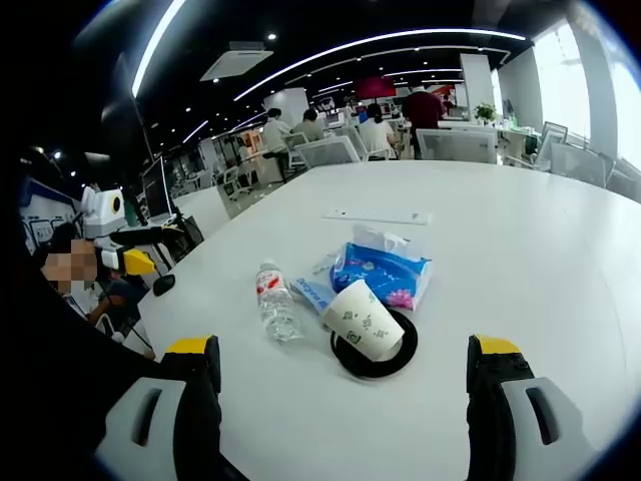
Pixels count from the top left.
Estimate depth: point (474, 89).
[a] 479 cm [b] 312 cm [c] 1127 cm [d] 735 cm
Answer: b
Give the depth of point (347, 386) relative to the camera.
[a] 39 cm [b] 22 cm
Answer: b
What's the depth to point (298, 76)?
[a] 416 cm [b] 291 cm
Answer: a
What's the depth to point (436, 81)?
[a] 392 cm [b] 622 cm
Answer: a
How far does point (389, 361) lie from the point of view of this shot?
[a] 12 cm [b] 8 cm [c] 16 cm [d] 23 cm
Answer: d
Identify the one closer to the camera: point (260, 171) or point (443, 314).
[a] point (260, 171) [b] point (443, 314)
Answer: b
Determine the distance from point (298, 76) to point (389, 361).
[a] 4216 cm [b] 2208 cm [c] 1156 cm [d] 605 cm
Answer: d
